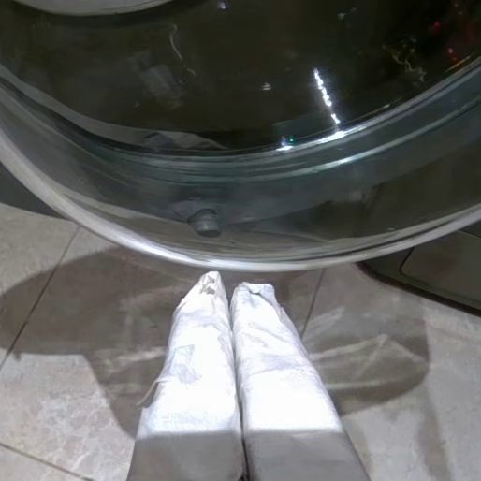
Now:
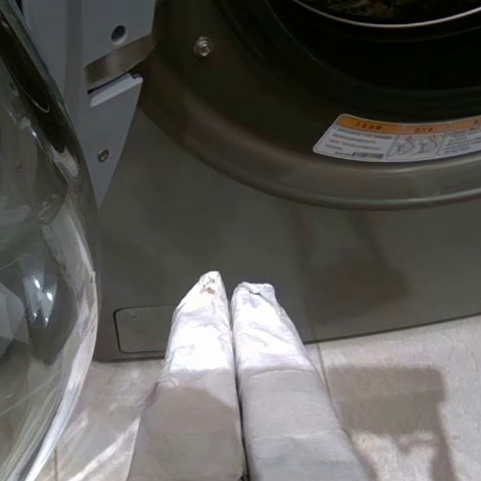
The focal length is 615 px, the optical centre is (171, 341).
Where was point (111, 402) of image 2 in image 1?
[366, 311]
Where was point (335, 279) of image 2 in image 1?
out of view
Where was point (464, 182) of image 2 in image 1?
out of view
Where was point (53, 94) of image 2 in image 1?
out of view
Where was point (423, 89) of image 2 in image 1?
out of view
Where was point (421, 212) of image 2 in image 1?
out of view
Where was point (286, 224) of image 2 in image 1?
out of view
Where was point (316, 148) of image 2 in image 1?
out of view
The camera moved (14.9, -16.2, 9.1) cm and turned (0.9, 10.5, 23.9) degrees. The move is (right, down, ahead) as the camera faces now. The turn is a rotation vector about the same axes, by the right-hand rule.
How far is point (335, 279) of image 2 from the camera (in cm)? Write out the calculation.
In image 1: out of view, so can't triangulate
Depth by eye ~ 62.0 cm
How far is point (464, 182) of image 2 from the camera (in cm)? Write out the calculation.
In image 1: out of view, so can't triangulate
Depth by eye ~ 51.6 cm
